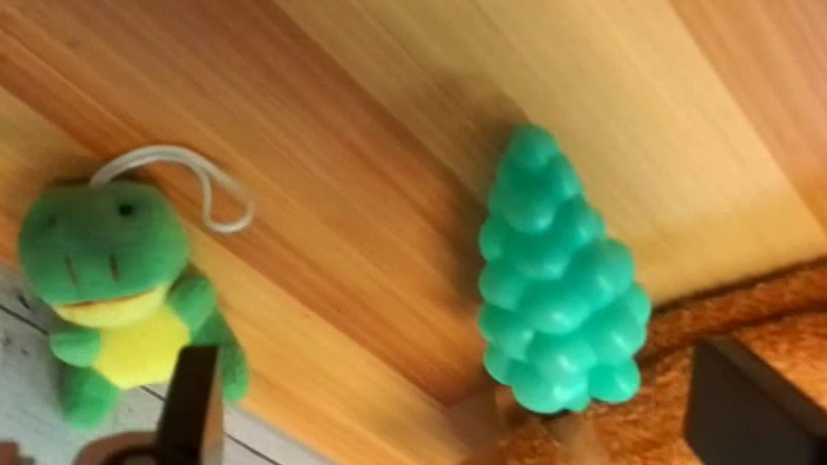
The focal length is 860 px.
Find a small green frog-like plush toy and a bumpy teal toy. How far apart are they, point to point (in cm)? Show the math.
Small green frog-like plush toy: pixel (105, 248), depth ≈ 19.5 cm
Bumpy teal toy: pixel (566, 311), depth ≈ 19.1 cm
Gap in the image plane ≈ 10.4 cm
Depth gap = 19.5 − 19.1 = 0.4 cm
Distance = √(gap in the image plane² + depth gap²) = √(10.4² + 0.4²) = 10.4 cm
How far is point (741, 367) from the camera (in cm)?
14.5
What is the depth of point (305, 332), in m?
0.25
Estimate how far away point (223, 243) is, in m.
0.23
